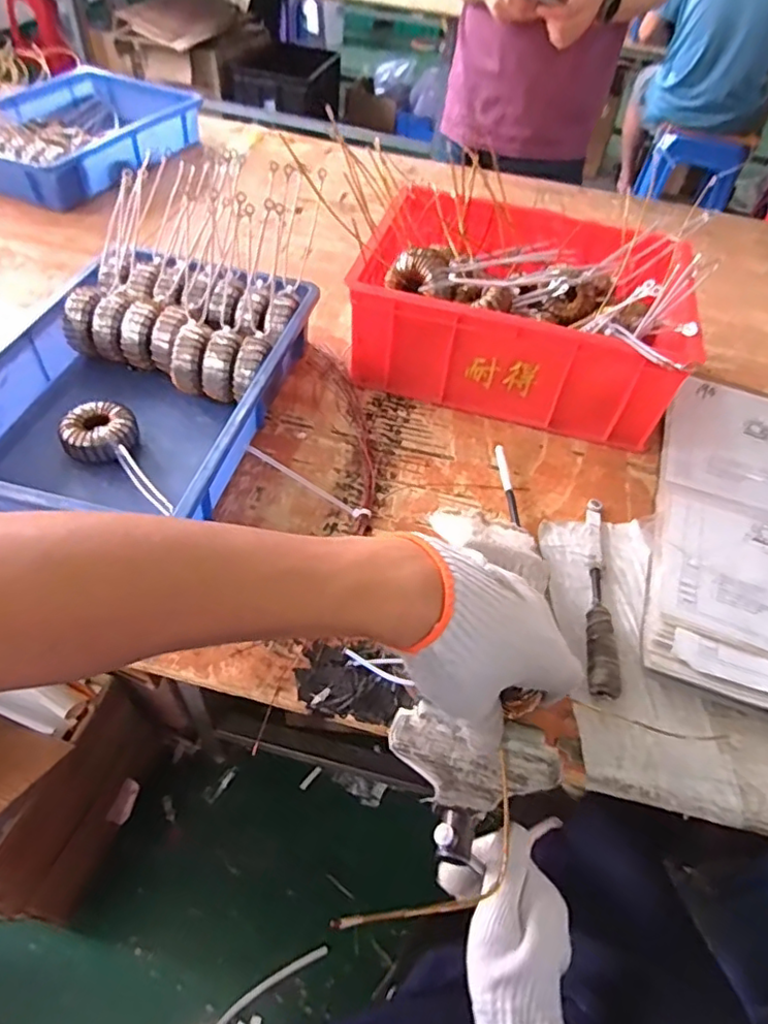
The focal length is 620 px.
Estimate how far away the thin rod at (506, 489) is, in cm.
70.3
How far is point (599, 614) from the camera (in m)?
0.60
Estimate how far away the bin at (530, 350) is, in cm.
80.8
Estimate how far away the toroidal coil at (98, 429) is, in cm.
67.7
